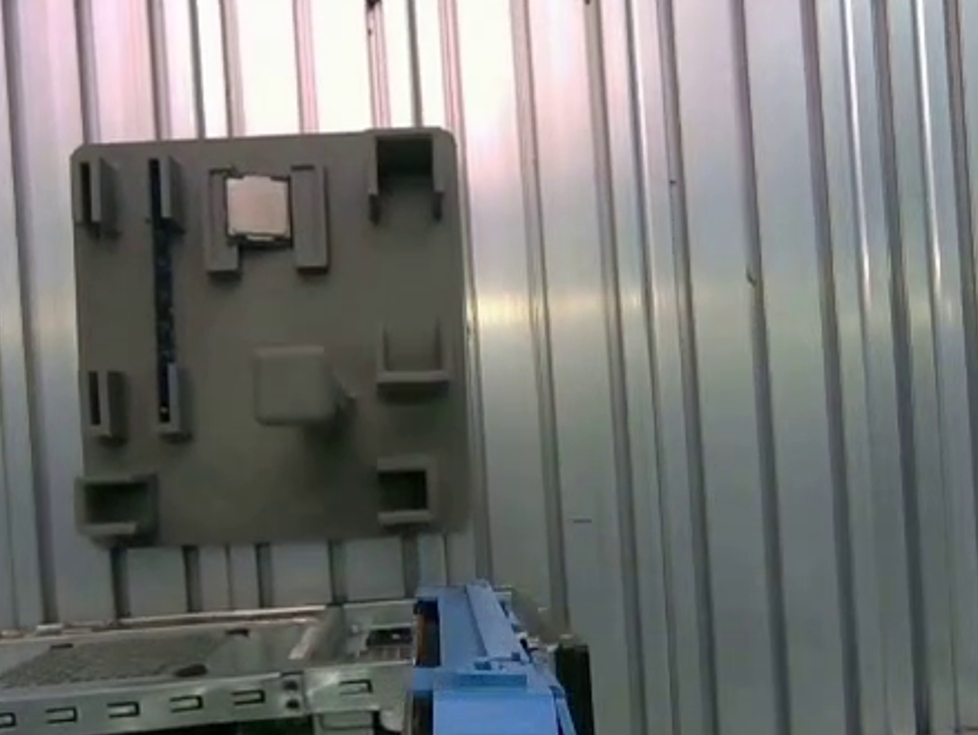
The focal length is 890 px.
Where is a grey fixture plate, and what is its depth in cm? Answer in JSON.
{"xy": [275, 280], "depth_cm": 47.7}
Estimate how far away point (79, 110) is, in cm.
48.3
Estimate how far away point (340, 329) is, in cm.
47.8
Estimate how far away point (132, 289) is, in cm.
47.7
